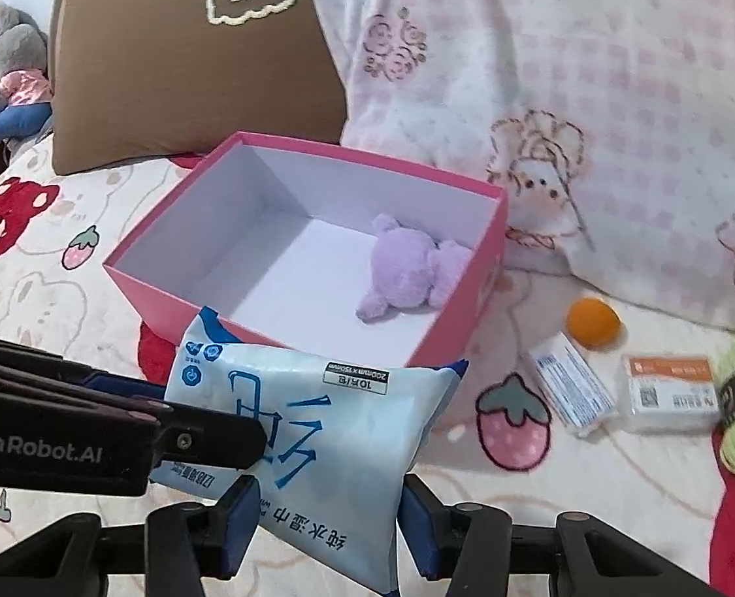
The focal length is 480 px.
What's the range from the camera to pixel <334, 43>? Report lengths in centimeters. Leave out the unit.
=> 47.6
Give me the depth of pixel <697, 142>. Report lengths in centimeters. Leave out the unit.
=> 33.5
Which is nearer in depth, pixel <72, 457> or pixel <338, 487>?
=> pixel <72, 457>
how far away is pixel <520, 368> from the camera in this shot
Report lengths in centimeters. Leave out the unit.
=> 39.0
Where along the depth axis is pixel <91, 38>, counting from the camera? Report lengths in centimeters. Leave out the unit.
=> 61.6
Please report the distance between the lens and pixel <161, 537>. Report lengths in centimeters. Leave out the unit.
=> 7.3
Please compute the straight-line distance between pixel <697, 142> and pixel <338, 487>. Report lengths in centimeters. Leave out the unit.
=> 40.9
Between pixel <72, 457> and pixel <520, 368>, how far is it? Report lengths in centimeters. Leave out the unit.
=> 36.2
